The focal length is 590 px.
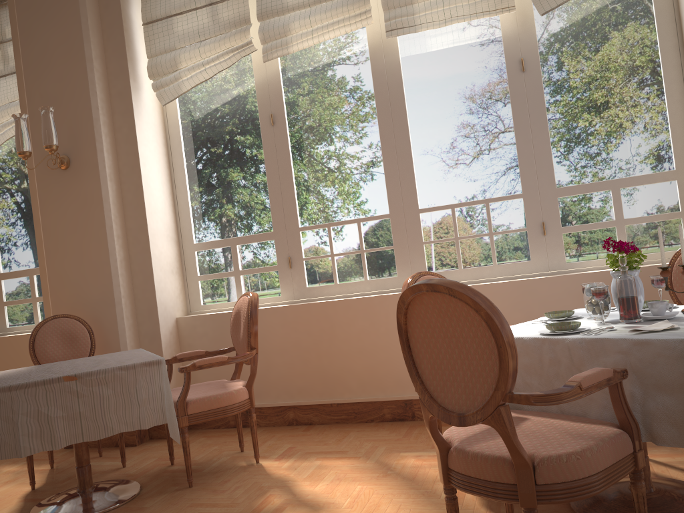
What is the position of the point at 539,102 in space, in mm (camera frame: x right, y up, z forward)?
(1184, 967, 3552)

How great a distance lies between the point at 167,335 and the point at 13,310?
170 centimetres

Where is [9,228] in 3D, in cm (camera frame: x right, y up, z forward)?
(-272, 29, 485)

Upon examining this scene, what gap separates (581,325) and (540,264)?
149cm

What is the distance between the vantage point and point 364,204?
3916mm

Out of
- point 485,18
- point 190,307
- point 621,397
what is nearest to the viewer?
point 621,397

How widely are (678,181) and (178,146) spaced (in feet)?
10.7

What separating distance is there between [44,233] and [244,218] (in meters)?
1.38

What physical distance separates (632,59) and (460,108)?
1.00 meters

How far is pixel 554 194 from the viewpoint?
354 cm

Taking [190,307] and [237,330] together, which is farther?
[190,307]

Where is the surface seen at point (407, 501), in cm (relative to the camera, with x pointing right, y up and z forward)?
(27, -99, 246)

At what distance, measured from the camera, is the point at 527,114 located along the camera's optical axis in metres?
3.57

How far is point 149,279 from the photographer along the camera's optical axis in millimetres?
4025

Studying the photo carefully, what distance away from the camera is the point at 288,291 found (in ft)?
13.4

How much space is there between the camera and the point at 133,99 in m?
4.05

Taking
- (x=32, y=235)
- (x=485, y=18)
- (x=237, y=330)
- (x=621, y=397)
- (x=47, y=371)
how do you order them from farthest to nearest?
1. (x=32, y=235)
2. (x=485, y=18)
3. (x=237, y=330)
4. (x=47, y=371)
5. (x=621, y=397)

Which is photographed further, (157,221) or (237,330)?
(157,221)

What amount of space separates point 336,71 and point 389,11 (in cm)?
52

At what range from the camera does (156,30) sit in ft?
13.5

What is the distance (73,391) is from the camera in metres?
2.61

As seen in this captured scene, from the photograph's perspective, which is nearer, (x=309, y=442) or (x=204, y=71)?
(x=309, y=442)

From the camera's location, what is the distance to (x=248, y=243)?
418 cm
